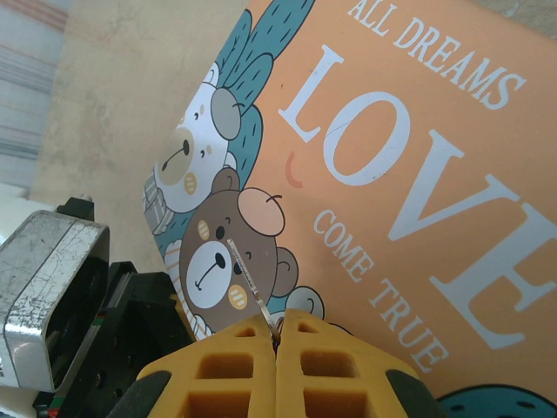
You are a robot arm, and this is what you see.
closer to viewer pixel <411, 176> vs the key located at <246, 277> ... pixel <411, 176>
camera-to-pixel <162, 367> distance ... 6.5 cm
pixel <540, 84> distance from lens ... 6.2 cm
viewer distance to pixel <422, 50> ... 7.7 cm
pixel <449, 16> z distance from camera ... 7.4 cm
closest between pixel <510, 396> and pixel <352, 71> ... pixel <510, 396>
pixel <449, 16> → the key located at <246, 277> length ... 8.6 cm
